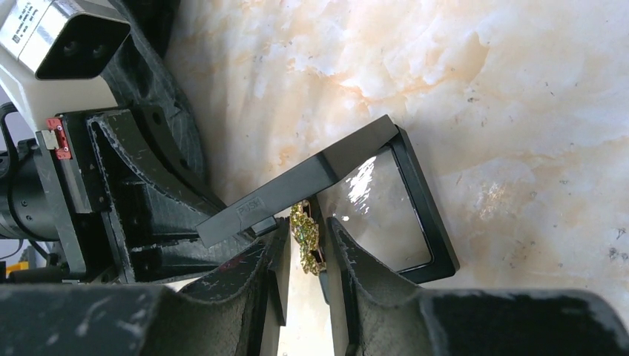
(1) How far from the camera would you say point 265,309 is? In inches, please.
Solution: 3.4 inches
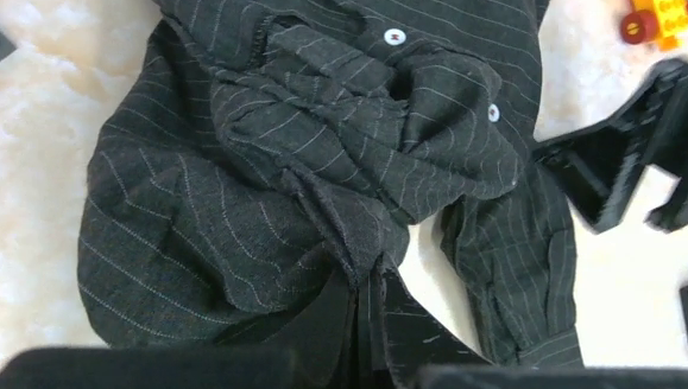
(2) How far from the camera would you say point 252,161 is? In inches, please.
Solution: 8.7 inches
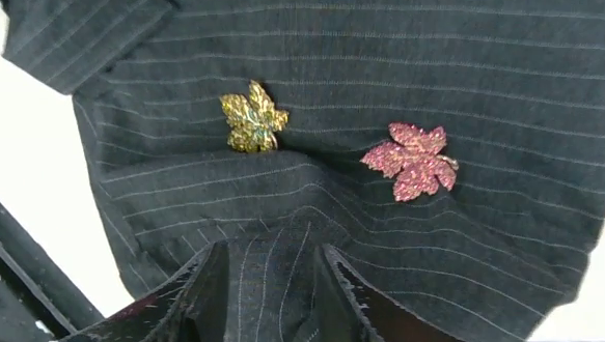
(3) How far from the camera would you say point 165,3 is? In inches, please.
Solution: 9.0 inches
